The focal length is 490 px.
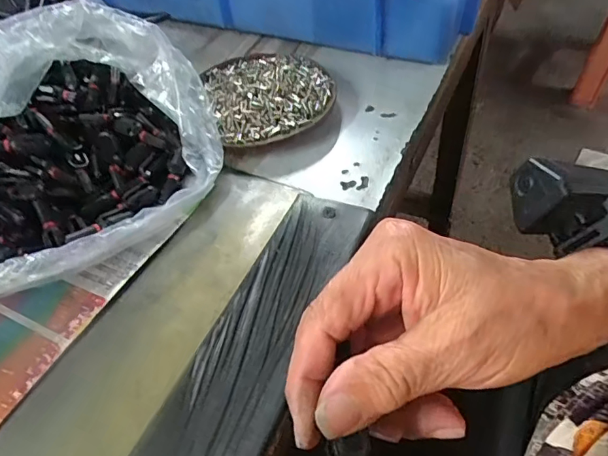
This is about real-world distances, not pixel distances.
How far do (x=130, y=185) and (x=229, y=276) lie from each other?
0.096m

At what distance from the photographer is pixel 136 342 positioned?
0.254 meters

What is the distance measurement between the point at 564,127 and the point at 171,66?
130.4cm

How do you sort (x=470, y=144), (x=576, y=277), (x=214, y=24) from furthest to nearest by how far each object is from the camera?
1. (x=470, y=144)
2. (x=214, y=24)
3. (x=576, y=277)

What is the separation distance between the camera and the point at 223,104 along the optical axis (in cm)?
35.7

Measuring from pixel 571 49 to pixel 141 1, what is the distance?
5.361 ft

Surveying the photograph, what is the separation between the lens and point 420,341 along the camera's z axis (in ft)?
0.553

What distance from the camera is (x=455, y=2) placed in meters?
0.344

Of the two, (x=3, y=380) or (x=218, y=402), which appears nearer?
(x=218, y=402)

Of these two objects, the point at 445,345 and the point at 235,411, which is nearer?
the point at 445,345

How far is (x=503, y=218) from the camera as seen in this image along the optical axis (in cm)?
114.7

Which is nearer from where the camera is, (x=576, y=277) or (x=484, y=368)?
(x=484, y=368)

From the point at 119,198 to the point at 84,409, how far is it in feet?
0.427

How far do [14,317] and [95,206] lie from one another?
0.257 ft

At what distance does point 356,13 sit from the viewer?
1.267 ft

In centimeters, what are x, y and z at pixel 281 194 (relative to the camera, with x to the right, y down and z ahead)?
(-1.4, -2.2, 31.7)

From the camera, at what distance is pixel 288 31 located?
17.05 inches

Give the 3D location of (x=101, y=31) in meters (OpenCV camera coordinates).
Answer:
(-0.128, -0.124, 0.311)

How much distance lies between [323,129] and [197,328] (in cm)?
16.9

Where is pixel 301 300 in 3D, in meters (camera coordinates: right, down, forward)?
(-0.002, 0.037, 0.252)

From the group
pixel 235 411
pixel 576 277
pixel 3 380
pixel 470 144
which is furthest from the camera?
pixel 470 144

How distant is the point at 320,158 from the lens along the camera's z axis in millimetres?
337

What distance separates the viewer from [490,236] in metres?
1.116
